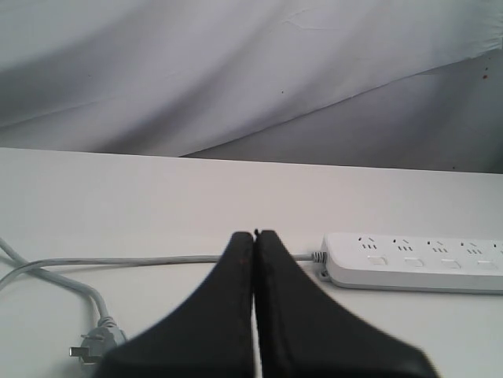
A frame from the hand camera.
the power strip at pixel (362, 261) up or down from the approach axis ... down
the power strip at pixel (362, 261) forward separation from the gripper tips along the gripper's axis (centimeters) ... 25.5
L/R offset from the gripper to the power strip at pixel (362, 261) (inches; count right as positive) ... +4.7
